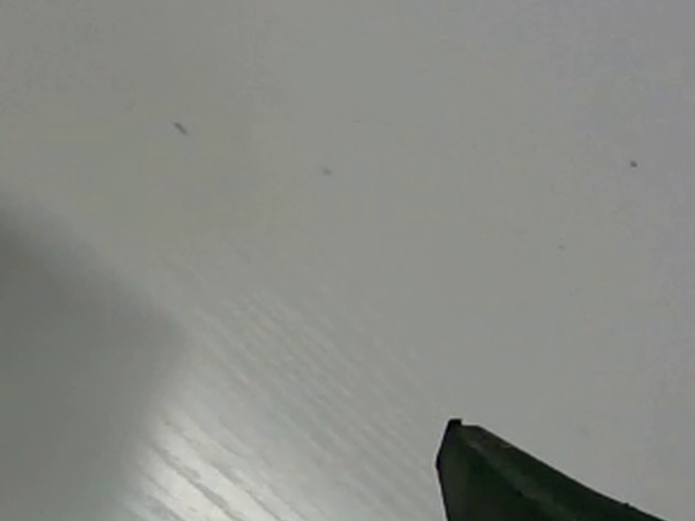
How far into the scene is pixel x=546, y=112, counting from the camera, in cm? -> Roughly 28.4 cm
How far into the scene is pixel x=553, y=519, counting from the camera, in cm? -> Roughly 10.3 cm
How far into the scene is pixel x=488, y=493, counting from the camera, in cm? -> Roughly 12.6 cm
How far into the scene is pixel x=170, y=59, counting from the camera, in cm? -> Roughly 22.8 cm
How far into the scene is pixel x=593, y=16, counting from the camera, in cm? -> Roughly 29.4 cm
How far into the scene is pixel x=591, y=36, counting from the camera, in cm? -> Roughly 29.3 cm
